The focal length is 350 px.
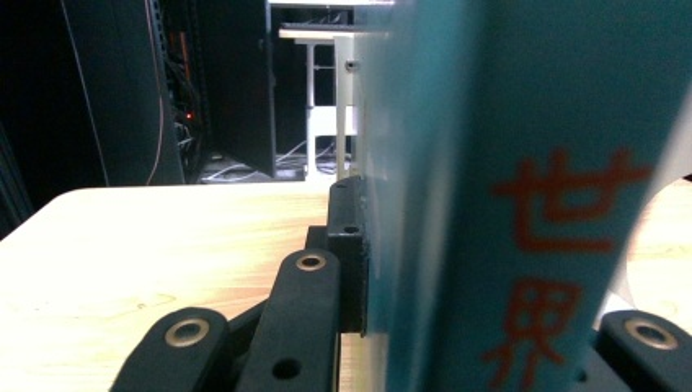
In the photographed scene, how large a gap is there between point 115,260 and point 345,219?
264 millimetres

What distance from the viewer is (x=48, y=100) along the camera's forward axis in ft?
3.801

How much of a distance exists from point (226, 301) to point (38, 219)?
231mm

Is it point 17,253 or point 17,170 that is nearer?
point 17,253

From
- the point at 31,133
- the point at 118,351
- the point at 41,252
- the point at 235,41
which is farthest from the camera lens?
the point at 235,41

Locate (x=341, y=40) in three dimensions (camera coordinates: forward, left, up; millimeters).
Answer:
(268, 2, 118)

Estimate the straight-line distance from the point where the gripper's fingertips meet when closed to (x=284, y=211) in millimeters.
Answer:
265

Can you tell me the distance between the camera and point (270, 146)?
62.28 inches

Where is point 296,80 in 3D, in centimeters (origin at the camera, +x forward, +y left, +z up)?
(174.3, 23.8, 56.7)

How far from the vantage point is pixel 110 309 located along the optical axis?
0.238 m

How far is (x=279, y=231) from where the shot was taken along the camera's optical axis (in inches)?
13.07

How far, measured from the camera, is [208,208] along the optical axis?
36.5 cm

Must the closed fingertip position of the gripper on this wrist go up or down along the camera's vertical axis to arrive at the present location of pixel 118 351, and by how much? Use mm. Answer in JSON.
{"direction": "down", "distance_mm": 86}

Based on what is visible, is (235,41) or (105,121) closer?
(105,121)

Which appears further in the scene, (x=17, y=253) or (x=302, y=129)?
(x=302, y=129)

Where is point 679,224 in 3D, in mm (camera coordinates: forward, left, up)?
(372, -355, -30)

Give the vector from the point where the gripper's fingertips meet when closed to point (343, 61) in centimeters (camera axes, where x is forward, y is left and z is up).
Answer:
(15.9, 1.1, 11.0)

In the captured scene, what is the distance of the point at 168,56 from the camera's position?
1.707 m

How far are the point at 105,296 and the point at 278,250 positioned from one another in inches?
5.02

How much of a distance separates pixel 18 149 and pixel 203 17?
925 mm

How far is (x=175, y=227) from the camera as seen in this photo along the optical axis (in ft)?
1.087

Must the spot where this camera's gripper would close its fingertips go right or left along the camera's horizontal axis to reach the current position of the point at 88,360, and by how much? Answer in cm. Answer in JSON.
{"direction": "left", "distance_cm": 15.8}

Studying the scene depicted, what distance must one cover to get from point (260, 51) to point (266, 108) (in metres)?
0.229

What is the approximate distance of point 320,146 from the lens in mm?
2054

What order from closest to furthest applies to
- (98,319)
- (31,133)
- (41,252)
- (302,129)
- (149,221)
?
(98,319) < (41,252) < (149,221) < (31,133) < (302,129)

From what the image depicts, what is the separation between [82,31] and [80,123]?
29.6cm

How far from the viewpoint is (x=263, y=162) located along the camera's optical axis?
5.425 ft
